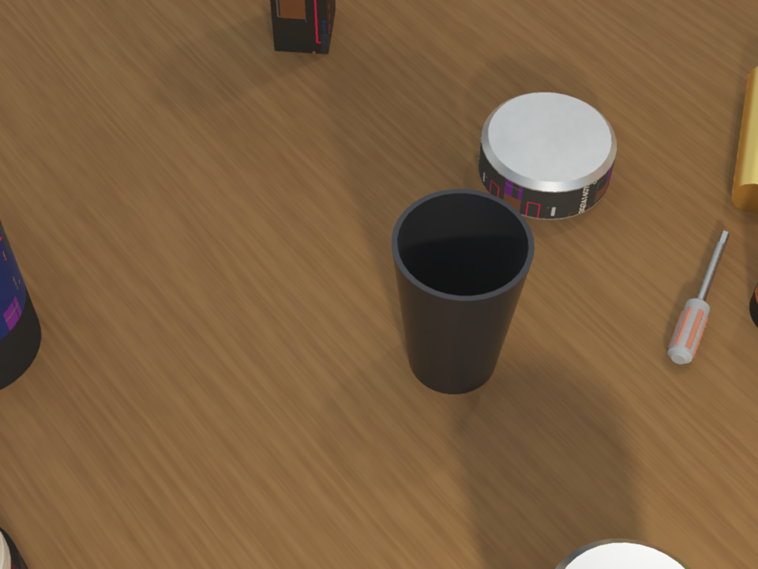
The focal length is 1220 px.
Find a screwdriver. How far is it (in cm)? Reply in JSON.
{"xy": [696, 312], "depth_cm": 71.1}
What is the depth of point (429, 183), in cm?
78.9
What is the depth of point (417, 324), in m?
0.64
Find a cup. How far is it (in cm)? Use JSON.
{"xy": [459, 262], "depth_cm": 68.4}
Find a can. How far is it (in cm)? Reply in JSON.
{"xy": [547, 155], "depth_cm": 75.7}
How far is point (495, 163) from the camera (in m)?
0.76
